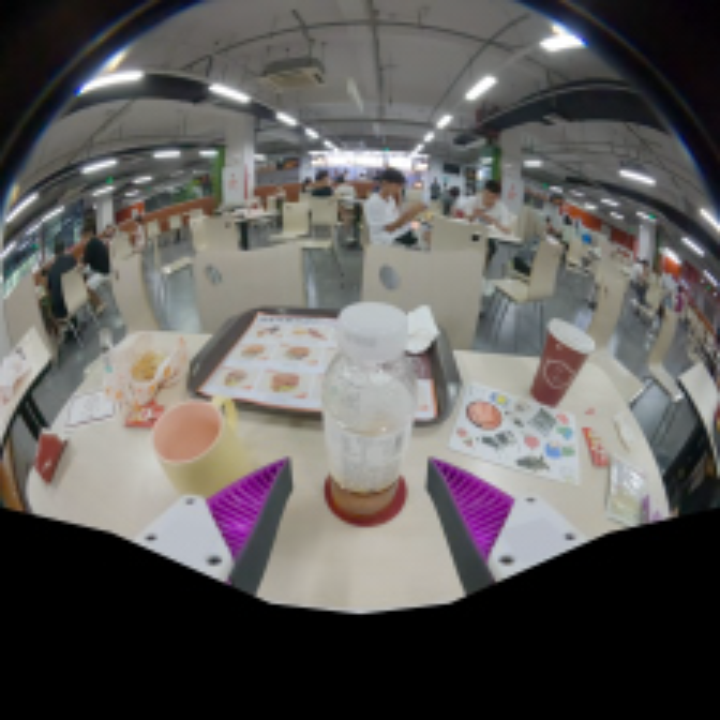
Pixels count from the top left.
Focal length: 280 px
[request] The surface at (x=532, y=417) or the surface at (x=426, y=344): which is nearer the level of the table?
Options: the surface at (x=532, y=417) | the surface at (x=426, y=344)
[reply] the surface at (x=532, y=417)
